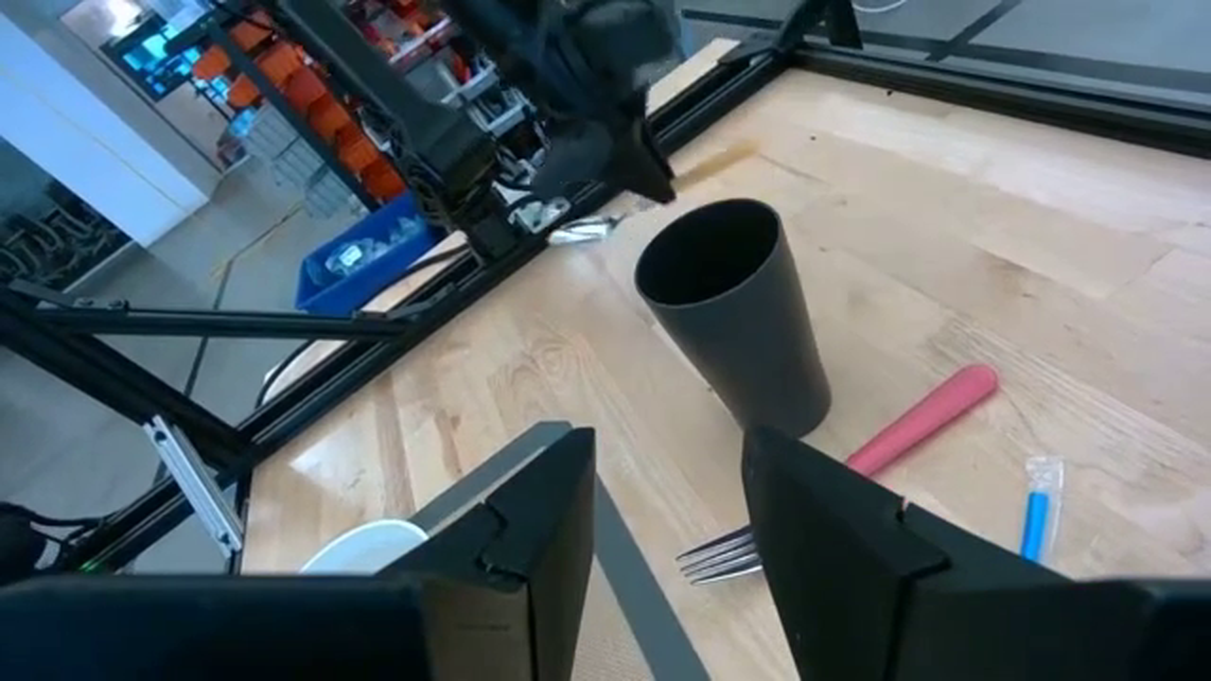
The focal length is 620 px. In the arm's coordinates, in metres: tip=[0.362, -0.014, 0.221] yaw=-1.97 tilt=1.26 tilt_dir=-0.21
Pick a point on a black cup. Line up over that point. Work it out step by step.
Black cup: at (737, 311)
Where the gripper would land: below the image
Offset right in the image: about -0.003 m
Offset up in the image: about 0.151 m
Image right, in the arm's axes = (cos(yaw), sin(yaw)) = (cos(-1.97), sin(-1.97)) = (-0.389, -0.921)
Image up, in the arm's axes = (-sin(yaw), cos(yaw)) = (0.921, -0.389)
Move = offset right * image right + offset up * image up = -0.003 * (-0.389, -0.921) + 0.151 * (0.921, -0.389) = (0.140, -0.056) m
Target = tip + move = (0.362, -0.014) + (0.140, -0.056) = (0.502, -0.070) m
Length of the move = sqrt(0.140^2 + (-0.056)^2) = 0.151 m
Lined up before the move (within 0.02 m)? 0.151 >= 0.02, so no
